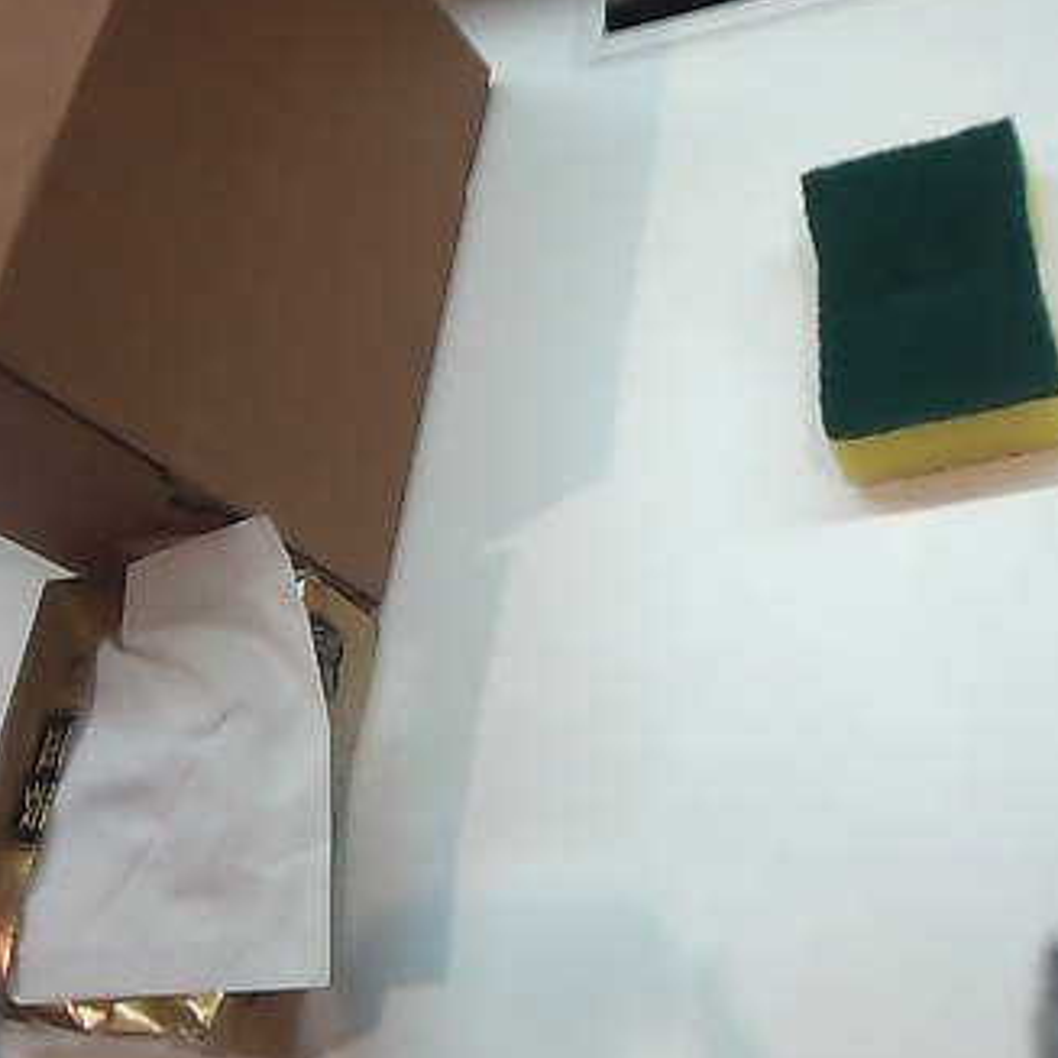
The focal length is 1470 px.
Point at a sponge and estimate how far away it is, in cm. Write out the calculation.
Pixel: (939, 351)
Edges: (819, 327), (1041, 280)
Apparent size = sqrt((1041 - 819)^2 + (327 - 280)^2) = 227 px
Actual size: about 6.6 cm
Distance from the camera = focal length * actual size / apparent size = 1470 * 6.6 / 227 = 42.7 cm
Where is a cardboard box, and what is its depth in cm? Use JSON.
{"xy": [111, 299], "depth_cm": 39.5}
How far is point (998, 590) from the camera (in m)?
0.411
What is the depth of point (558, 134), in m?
0.575
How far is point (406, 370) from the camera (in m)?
0.517
